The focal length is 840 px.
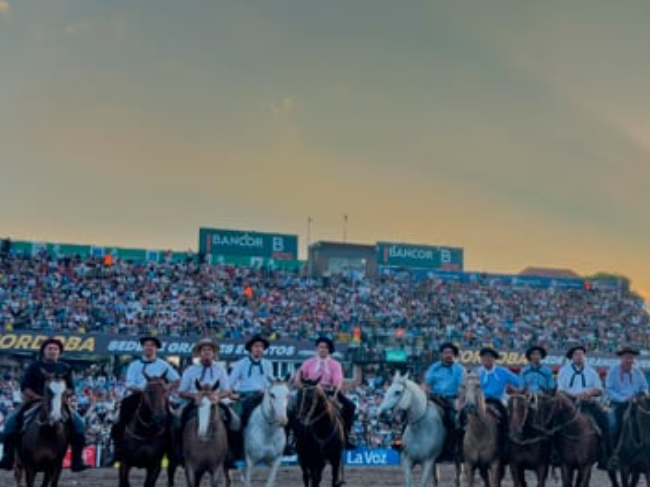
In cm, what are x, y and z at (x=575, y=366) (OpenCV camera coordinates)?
(474, 233, 1527)

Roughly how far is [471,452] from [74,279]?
40.2 meters

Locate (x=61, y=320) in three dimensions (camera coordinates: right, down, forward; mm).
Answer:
(-13688, 4145, 45830)

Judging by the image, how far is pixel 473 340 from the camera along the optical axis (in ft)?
174

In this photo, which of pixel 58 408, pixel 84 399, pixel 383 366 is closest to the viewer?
pixel 58 408

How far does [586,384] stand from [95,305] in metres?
37.7

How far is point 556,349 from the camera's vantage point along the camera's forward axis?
175 feet

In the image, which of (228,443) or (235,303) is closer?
(228,443)

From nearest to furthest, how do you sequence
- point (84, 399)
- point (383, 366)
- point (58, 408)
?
1. point (58, 408)
2. point (84, 399)
3. point (383, 366)

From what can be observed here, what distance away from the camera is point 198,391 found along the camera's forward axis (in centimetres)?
1422

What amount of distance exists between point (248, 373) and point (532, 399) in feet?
17.5

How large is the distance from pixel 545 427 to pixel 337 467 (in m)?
4.03

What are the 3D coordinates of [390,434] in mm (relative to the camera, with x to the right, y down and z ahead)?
(2958, 8550, 36710)

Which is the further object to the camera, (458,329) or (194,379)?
(458,329)

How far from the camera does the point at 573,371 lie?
50.0ft

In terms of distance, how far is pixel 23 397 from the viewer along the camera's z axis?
45.8 ft

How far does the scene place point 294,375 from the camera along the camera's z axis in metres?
16.5

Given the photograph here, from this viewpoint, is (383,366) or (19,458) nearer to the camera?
(19,458)

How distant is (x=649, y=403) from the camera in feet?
46.7

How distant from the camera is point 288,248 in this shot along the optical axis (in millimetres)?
64741

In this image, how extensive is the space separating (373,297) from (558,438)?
140ft

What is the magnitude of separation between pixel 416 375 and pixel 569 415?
37581 millimetres

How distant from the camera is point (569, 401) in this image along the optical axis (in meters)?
14.1
